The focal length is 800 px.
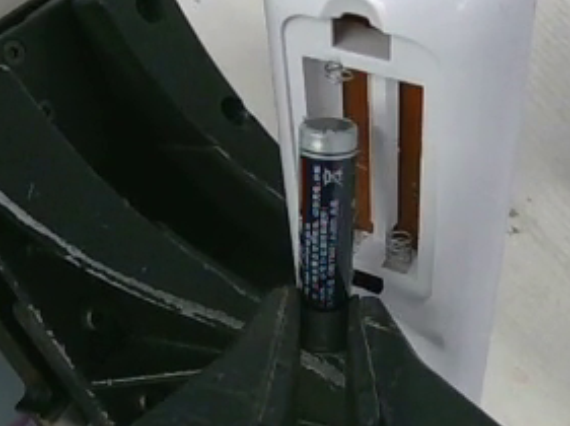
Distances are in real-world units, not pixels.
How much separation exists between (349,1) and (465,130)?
28mm

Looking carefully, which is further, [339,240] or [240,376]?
[339,240]

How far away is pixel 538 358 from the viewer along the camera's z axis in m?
0.344

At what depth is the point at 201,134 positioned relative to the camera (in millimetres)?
192

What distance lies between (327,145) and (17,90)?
7.4cm

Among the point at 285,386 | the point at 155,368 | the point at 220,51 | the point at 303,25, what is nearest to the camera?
the point at 285,386

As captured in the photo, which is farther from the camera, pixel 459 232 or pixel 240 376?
pixel 459 232

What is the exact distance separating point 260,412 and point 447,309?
0.078 metres

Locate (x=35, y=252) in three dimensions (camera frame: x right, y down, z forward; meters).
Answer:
(-0.055, 0.009, 0.180)

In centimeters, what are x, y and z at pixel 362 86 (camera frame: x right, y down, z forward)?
(1.3, -2.1, 13.3)

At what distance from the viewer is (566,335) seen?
335mm

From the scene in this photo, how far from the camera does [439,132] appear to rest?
127 millimetres

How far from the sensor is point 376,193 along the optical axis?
0.149 metres

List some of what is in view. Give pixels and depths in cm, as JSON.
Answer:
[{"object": "dark battery", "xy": [325, 207], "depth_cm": 13.3}]

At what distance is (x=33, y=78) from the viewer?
0.603 ft

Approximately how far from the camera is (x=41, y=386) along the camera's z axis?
20.4cm

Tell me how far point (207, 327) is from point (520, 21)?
9.7 cm

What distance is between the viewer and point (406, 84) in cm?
12.8
